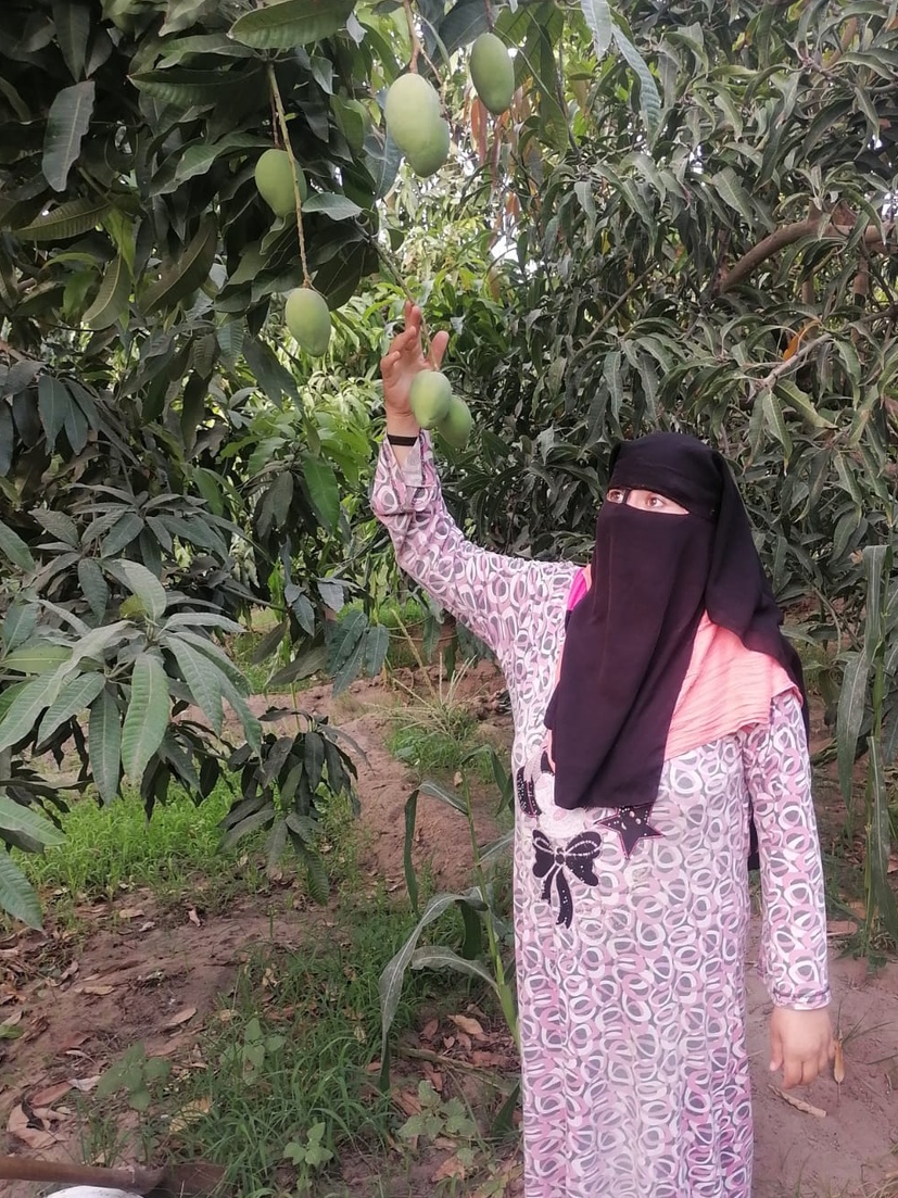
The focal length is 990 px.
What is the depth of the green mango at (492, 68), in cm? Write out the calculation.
Opposite edges: (485, 32), (499, 115)
Real size: about 7.2 cm
Apparent size = sqrt((499 - 485)^2 + (115 - 32)^2) = 84 px
Depth = focal length * real size / apparent size = 990 * 7.2 / 84 = 84.9 cm
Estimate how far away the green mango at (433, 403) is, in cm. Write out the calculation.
Opposite edges: (430, 369), (430, 429)
Real size: about 6.8 cm
Apparent size = 429 - 369 = 60 px
Depth = focal length * real size / apparent size = 990 * 6.8 / 60 = 112.2 cm
